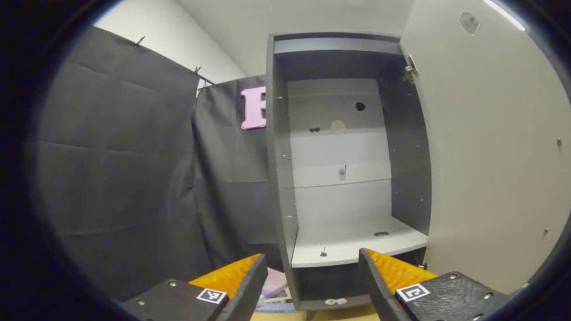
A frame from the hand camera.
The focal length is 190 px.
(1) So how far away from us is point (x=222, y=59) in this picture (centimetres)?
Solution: 210.3 centimetres.
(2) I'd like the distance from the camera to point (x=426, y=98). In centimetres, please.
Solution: About 31.7 centimetres from the camera.
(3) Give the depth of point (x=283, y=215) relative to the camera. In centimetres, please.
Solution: Roughly 38.0 centimetres from the viewpoint.
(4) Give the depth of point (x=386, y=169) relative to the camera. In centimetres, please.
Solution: Roughly 61.1 centimetres.
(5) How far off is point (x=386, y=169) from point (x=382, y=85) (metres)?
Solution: About 0.373 metres apart.
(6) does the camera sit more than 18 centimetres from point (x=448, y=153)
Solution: yep
